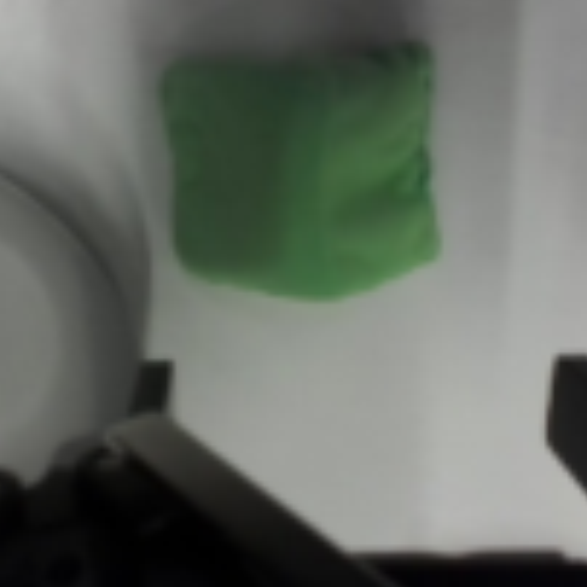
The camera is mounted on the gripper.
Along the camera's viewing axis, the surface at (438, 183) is 27.1 centimetres out.
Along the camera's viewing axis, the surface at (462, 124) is 26.5 centimetres out.
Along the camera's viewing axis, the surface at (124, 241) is 26.6 centimetres out.
